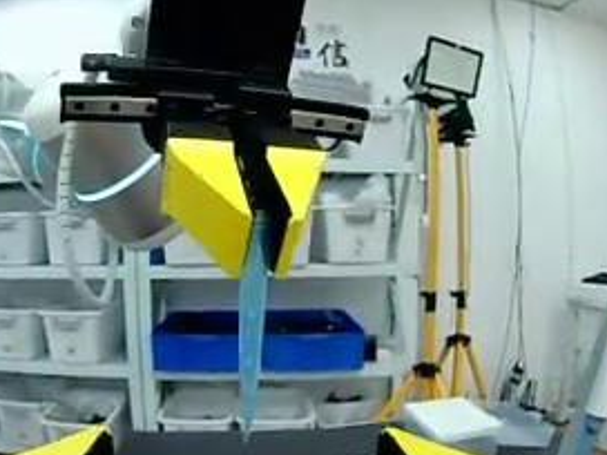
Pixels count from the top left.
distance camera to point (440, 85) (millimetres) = 1732
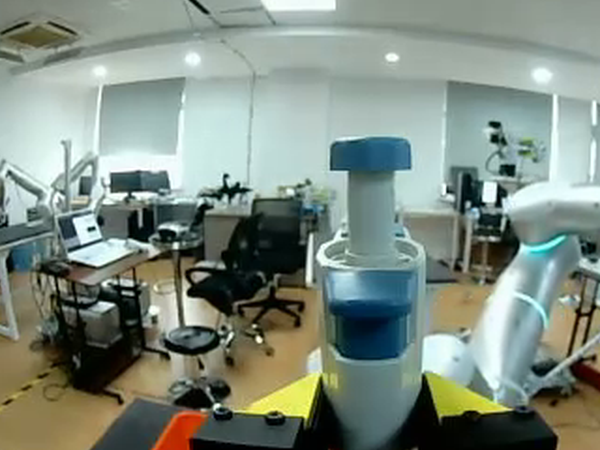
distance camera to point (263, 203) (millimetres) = 3477
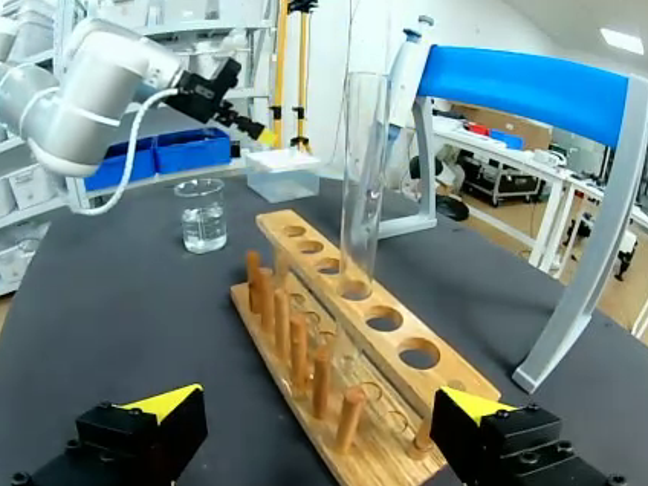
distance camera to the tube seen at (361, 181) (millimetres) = 157
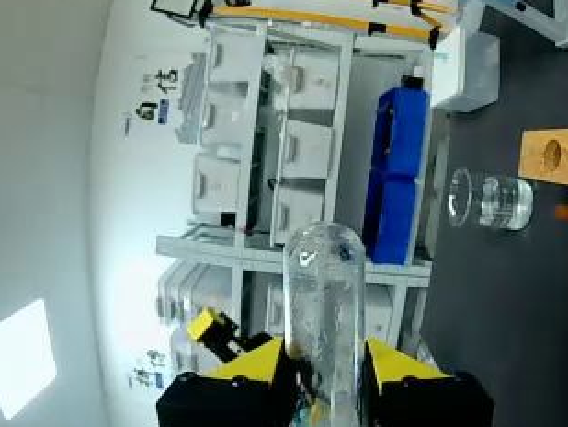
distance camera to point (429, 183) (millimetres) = 2087
